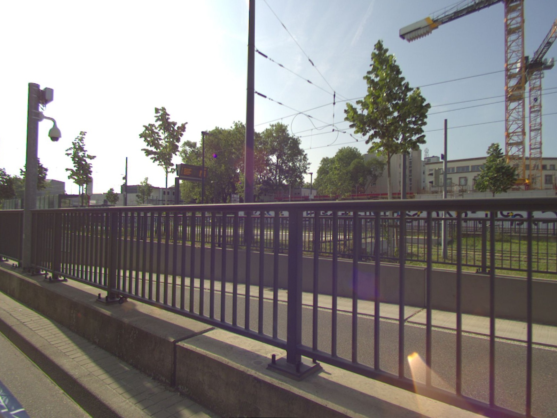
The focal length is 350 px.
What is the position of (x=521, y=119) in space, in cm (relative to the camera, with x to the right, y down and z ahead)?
(2622, -943, 3862)

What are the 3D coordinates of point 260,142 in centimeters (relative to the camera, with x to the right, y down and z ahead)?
(-379, -1350, 7312)

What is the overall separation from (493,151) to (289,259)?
706 inches

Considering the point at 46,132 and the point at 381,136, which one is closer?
the point at 46,132

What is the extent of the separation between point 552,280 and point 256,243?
778 cm

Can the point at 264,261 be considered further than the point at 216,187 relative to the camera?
No

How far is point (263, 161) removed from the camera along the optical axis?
7207 centimetres

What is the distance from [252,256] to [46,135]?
581 cm

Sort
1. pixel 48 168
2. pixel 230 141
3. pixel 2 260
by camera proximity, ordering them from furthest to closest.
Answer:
pixel 230 141
pixel 48 168
pixel 2 260

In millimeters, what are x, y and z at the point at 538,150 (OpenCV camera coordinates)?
(57788, -12694, 79677)

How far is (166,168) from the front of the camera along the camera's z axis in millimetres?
15515

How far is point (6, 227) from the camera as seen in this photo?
6556 millimetres

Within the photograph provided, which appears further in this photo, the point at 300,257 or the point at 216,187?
the point at 216,187

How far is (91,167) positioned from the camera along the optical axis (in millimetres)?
22778

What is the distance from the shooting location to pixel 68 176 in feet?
71.5

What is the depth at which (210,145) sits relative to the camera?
60.1 m

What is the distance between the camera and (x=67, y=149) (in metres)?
21.0

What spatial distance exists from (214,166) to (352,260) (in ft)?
170

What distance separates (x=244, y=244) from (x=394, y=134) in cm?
599

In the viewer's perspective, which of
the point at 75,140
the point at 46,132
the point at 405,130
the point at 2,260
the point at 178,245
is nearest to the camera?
the point at 46,132

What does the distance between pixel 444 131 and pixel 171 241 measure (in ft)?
34.6

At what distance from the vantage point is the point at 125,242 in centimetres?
1466

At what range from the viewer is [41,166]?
1108 inches
